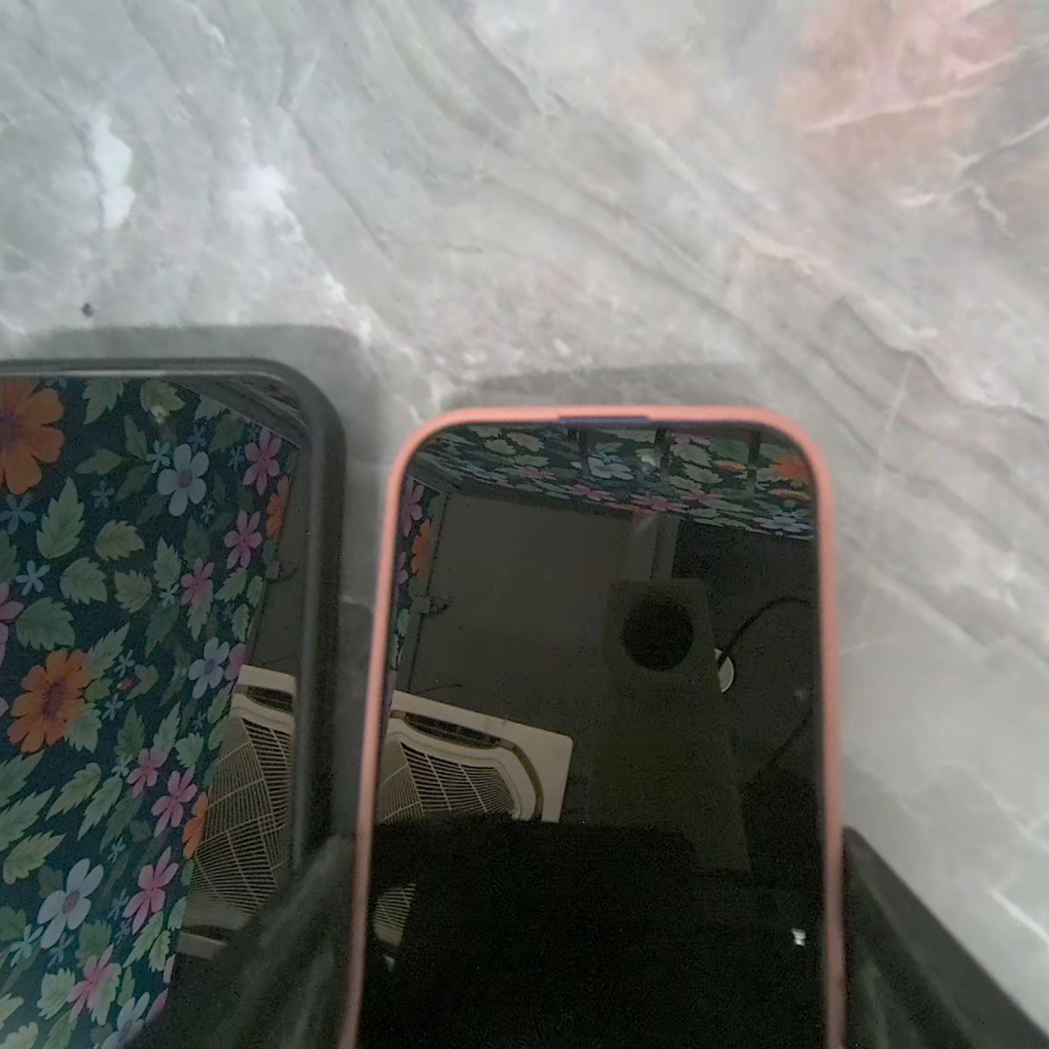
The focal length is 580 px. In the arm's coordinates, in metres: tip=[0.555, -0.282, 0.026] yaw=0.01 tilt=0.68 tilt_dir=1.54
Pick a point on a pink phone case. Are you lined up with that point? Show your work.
Pink phone case: at (373, 680)
Where the gripper would land if lowered straight down: (590, 859)
Error right in the picture ≈ -0.036 m
Error up in the picture ≈ 0.027 m
Picture right, in the arm's axes = (cos(yaw), sin(yaw)) = (cos(0.01), sin(0.01)) = (1.000, 0.010)
Picture up, in the arm's axes = (-sin(yaw), cos(yaw)) = (-0.010, 1.000)
Move = error right · picture right + error up · picture up = -0.036 · (1.000, 0.010) + 0.027 · (-0.010, 1.000) = (-0.036, 0.027) m
Goal = tip + move = (0.555, -0.282) + (-0.036, 0.027) = (0.519, -0.255) m
Length of the move = √((-0.036)² + 0.027²) = 0.045 m
Lined up (within 0.02 m)? 0.045 ≥ 0.02, so no
